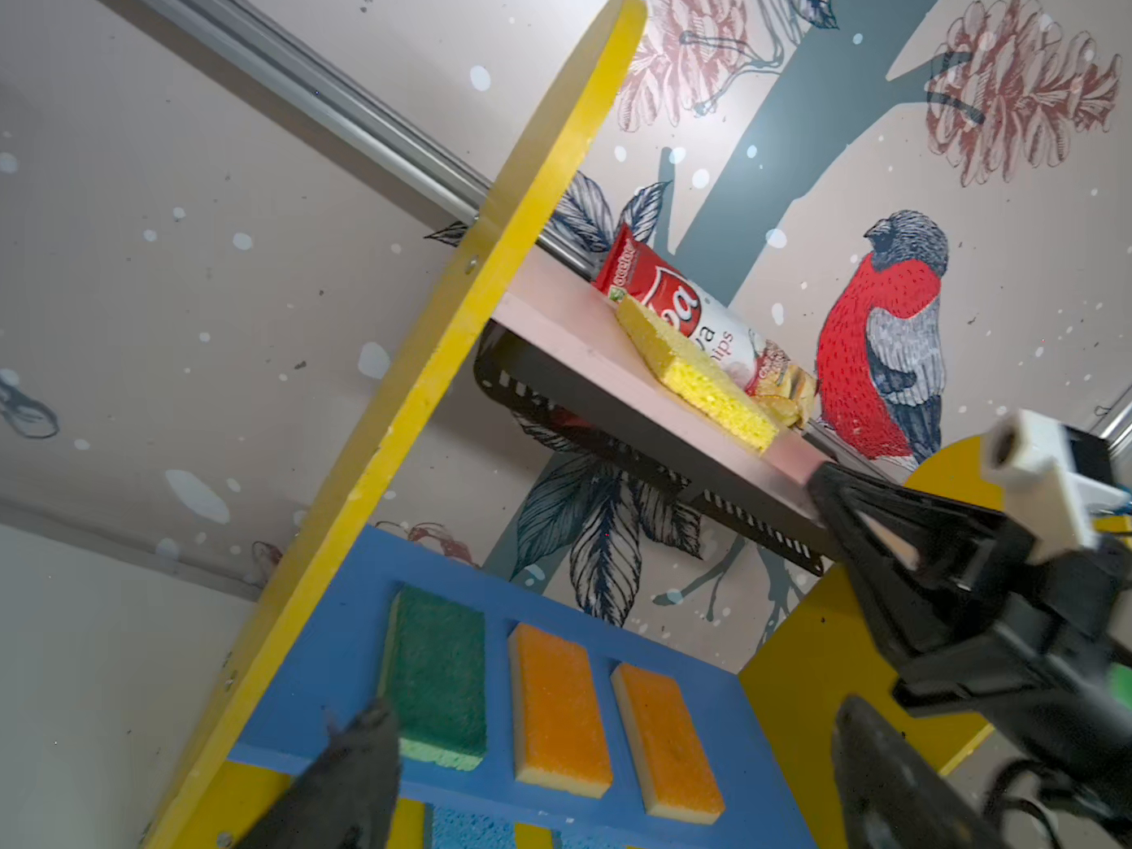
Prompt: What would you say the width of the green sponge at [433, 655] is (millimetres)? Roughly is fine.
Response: Close to 71 mm.

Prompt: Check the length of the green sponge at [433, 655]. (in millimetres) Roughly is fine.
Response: That's around 112 mm.

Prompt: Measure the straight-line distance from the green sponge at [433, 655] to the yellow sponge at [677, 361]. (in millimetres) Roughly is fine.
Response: About 265 mm apart.

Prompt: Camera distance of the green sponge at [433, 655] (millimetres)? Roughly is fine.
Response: Looks like 381 mm.

